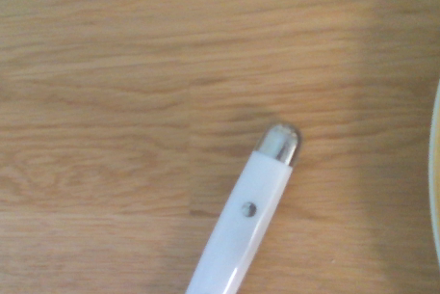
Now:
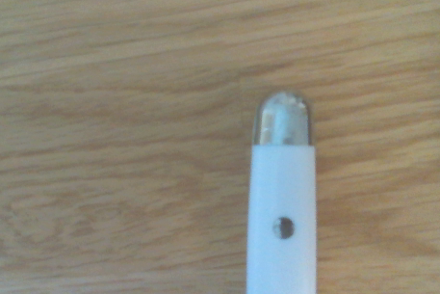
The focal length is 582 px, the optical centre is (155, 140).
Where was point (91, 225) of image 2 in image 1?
[80, 179]
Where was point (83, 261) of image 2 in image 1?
[72, 204]
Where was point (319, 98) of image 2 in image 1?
[243, 105]
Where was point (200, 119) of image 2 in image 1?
[161, 112]
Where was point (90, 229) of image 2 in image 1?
[78, 182]
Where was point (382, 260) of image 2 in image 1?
[276, 219]
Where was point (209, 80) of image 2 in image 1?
[169, 86]
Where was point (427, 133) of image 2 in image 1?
[314, 134]
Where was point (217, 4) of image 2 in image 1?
[179, 33]
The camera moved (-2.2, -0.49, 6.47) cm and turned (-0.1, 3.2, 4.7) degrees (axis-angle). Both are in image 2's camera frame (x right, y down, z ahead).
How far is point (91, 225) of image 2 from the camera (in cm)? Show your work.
Same point in image 1: (80, 179)
Lens distortion: small
Corrected for the turn = (80, 179) rotated by (0.1, -3.2, -4.7) degrees = (50, 186)
Parallax in x = 50 − 91 = -41 px
Pixels from centre = 50 − 155 = -105 px
Depth = (focal length × move right − pixels from centre × move ahead) / parallax = (582 × (-2.2) − (-105) × 6.47) / (-41) = (-1280.4 − (-679.35)) / (-41) = -601.05 / (-41) = 14.7 cm
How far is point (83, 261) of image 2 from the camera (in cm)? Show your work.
Same point in image 1: (72, 204)
Lens distortion: small
Corrected for the turn = (72, 204) rotated by (0.1, -3.2, -4.7) degrees = (44, 212)
Parallax in y = 212 − 261 = -49 px
Pixels from centre = 212 − 140 = 72 px
Depth = (focal length × move down − pixels from centre × move ahead) / parallax = (582 × (-0.49) − 72 × 6.47) / (-49) = (-285.18 − 465.84) / (-49) = -751.02 / (-49) = 15.3 cm
